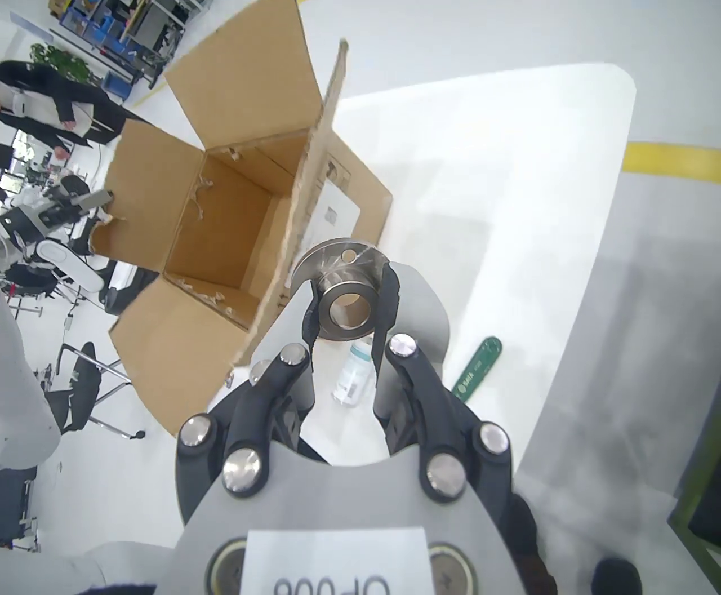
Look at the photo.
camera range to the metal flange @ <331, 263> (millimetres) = 127
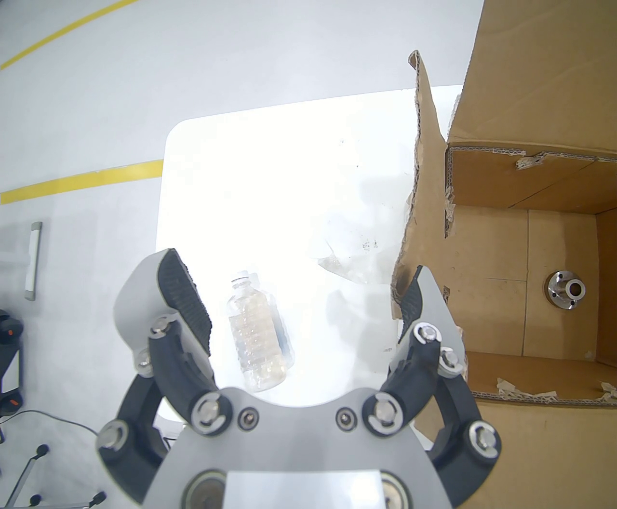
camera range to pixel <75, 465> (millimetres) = 1088
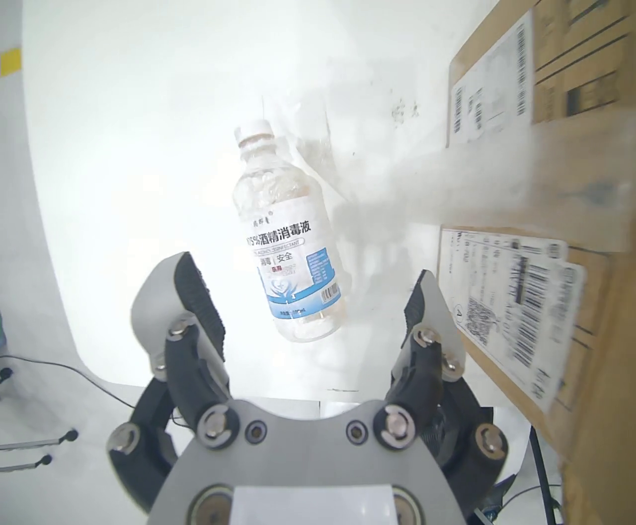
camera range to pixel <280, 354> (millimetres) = 275
